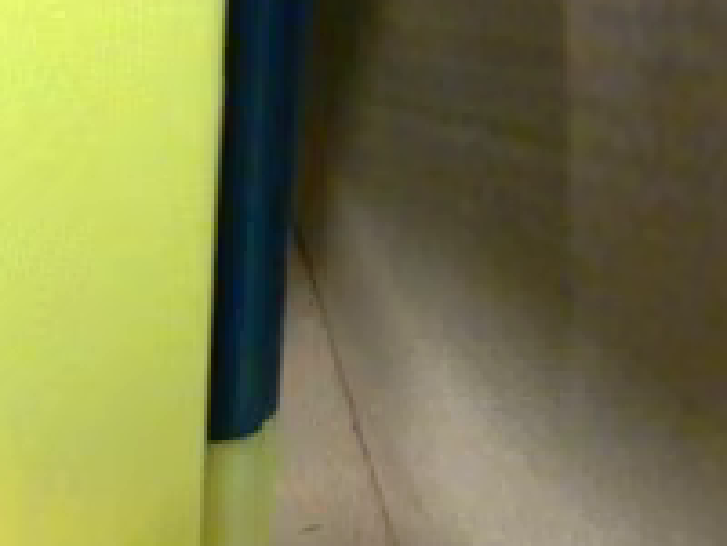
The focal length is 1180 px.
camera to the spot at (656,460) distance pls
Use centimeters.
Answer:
11.1 centimeters
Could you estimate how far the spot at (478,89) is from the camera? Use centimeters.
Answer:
11.0 centimeters
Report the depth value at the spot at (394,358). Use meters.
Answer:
0.149 meters
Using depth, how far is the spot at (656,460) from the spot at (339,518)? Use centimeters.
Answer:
6.8 centimeters
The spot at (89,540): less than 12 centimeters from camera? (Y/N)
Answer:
Y
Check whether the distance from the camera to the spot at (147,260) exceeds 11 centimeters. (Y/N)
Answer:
N
